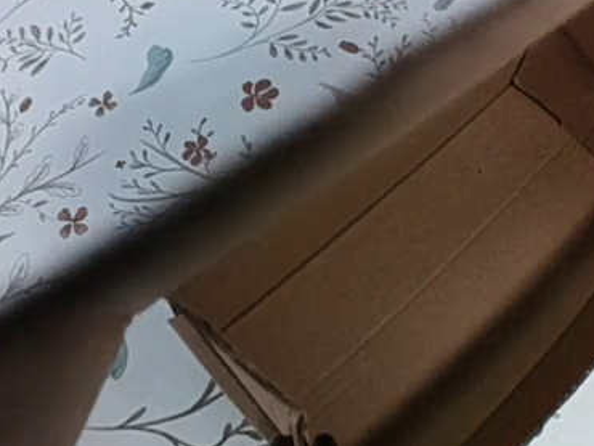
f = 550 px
Give me the depth of point x=278, y=105. Use a full sentence. Answer: The depth of point x=278, y=105 is 22.6 cm.
what's the real distance point x=56, y=233 to point x=384, y=8
Use a full sentence. Answer: A straight line from point x=56, y=233 to point x=384, y=8 would be 18.0 cm long.
Give the 3D distance separating point x=114, y=105 and point x=278, y=105. Use a full sentence. Answer: A string stretched from point x=114, y=105 to point x=278, y=105 would measure 7.1 cm.
distance camera point x=50, y=379
Use a full sentence. Answer: From the lens, point x=50, y=379 is about 18.5 cm away.
Tell me the distance between the camera and point x=56, y=233. Use a full sentence. Answer: Point x=56, y=233 has a depth from the camera of 20.4 cm.
am i right that point x=384, y=8 is further from camera than point x=506, y=180
Answer yes or no. Answer: Yes
